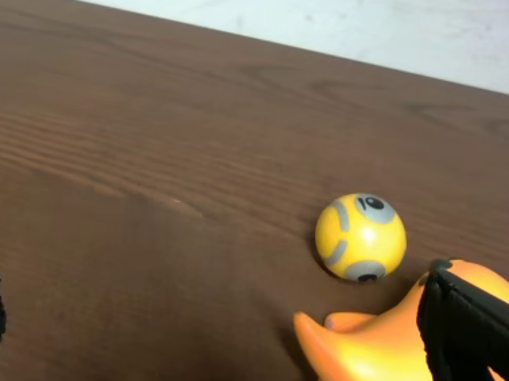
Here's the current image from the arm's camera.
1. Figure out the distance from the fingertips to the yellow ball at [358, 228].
about 20.4 cm
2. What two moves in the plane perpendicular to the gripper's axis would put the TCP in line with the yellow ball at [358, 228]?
9.7 cm to the right, 9.7 cm down
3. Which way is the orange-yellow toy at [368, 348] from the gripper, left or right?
right
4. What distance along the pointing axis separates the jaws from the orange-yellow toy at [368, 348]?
about 6.9 cm
